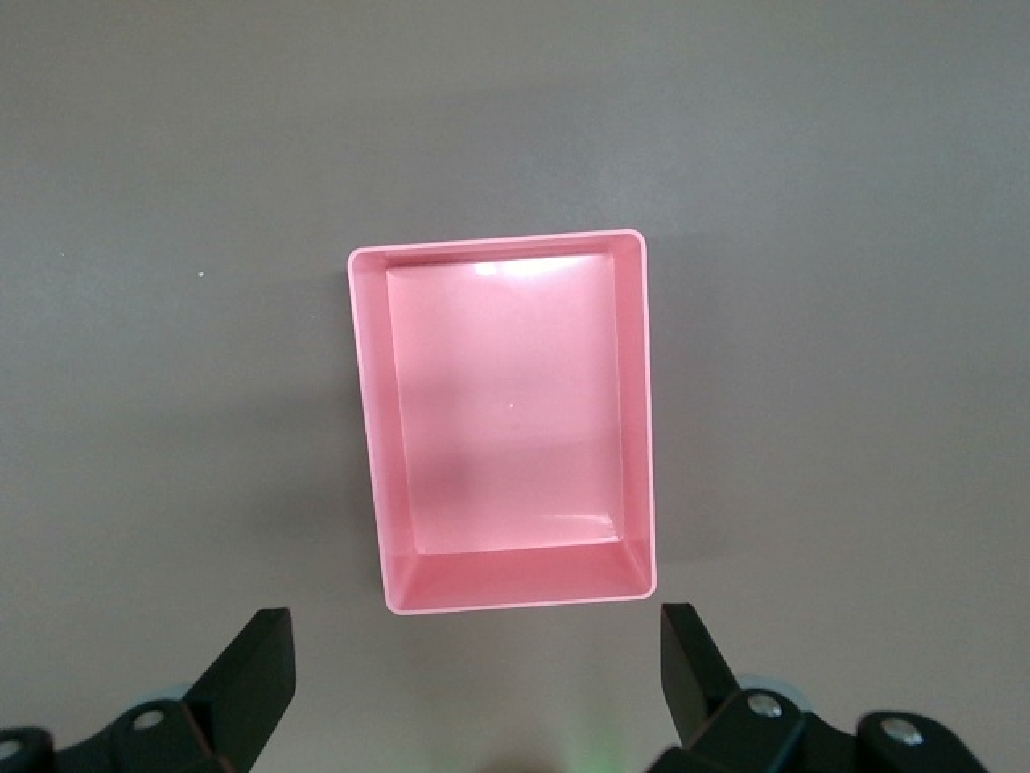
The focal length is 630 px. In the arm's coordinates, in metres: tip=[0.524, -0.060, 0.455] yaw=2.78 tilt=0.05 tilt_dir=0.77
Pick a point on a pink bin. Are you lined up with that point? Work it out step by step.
Pink bin: pixel (634, 401)
Spot straight below the gripper: (513, 374)
Offset right in the image ≈ 0.111 m
Offset up in the image ≈ -0.020 m
Image right, in the arm's axes = (cos(yaw), sin(yaw)) = (cos(2.78), sin(2.78)) = (-0.935, 0.354)
Image up, in the arm's axes = (-sin(yaw), cos(yaw)) = (-0.354, -0.935)
Move = offset right * image right + offset up * image up = 0.111 * (-0.935, 0.354) + (-0.020) * (-0.354, -0.935) = (-0.097, 0.058) m
New position = tip + move = (0.524, -0.060) + (-0.097, 0.058) = (0.427, -0.002) m
Length of the move = sqrt((-0.097)^2 + 0.058^2) = 0.113 m
Lined up (within 0.02 m)? 0.113 >= 0.02, so no
